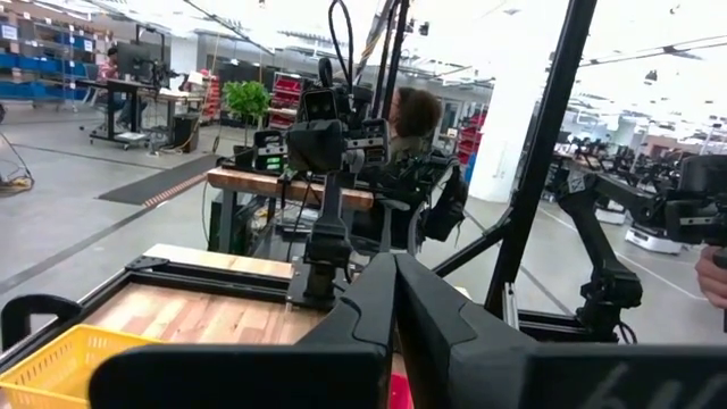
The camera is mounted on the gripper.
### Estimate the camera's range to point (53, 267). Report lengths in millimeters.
2209 mm

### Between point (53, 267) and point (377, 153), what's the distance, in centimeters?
260.9 cm

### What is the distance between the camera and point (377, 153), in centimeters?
48.6 cm

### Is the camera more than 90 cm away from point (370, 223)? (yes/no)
Yes

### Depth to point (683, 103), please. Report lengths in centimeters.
444.4 cm

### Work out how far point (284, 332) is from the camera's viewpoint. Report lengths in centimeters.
64.1 cm

